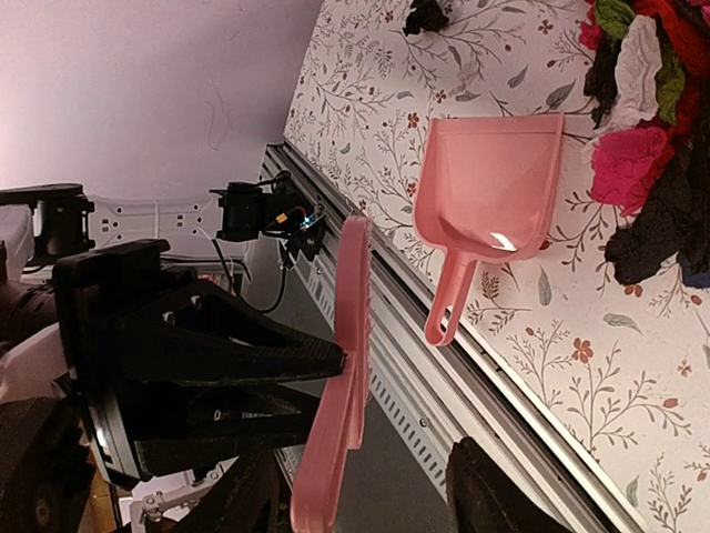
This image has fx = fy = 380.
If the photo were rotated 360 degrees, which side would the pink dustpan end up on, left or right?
right
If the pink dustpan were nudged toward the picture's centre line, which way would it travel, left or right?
left
